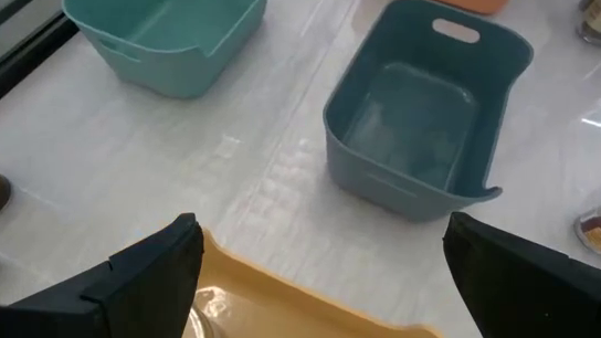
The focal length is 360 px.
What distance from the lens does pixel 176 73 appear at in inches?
12.80

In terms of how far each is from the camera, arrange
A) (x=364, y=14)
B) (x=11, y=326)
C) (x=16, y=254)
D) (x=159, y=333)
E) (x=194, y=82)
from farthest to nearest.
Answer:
(x=364, y=14), (x=194, y=82), (x=16, y=254), (x=159, y=333), (x=11, y=326)

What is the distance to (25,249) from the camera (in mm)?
282

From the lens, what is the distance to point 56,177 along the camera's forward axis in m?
0.316

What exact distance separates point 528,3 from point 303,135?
396mm

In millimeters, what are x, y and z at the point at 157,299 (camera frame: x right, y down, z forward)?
(-31, 28, 75)

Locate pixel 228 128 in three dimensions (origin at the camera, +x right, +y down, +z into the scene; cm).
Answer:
(-7.3, -4.1, 35.9)

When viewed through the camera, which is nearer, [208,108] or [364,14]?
[208,108]

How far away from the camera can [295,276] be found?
0.290 m

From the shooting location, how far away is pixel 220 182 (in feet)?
1.075

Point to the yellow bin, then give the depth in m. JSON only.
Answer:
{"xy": [298, 310], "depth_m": 0.269}

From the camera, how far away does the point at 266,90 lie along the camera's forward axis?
1.272ft

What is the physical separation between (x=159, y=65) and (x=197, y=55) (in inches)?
1.39

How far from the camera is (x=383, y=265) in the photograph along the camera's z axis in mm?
302

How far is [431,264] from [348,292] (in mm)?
77

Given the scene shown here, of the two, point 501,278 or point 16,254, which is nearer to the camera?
point 501,278

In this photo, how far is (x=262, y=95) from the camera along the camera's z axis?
1.259 ft

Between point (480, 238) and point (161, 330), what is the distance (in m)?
0.078
